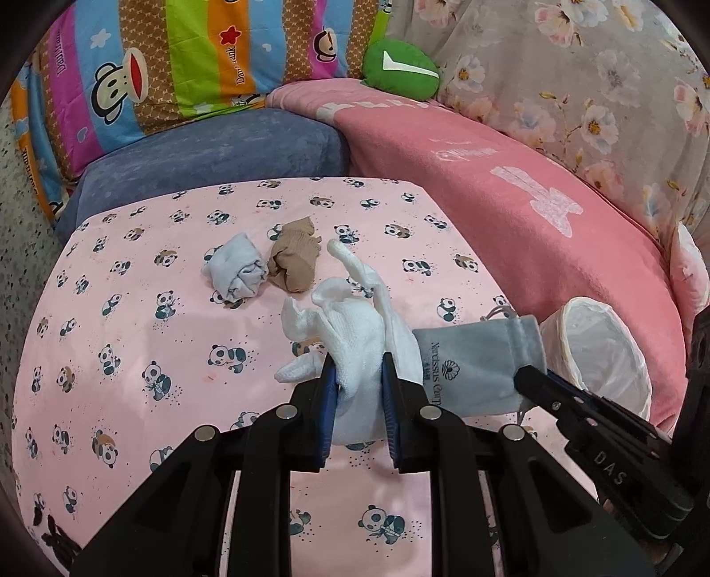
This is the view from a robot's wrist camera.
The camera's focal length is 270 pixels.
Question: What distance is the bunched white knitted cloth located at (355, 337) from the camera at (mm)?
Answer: 112 mm.

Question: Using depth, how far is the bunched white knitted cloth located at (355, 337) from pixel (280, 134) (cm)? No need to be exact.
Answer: 67 cm.

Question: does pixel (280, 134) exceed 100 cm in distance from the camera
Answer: No.

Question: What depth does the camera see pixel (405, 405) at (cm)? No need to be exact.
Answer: 8 cm.

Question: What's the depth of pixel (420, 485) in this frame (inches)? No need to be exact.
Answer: 7 in.

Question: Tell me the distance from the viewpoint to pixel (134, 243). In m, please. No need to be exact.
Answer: 0.27 m.

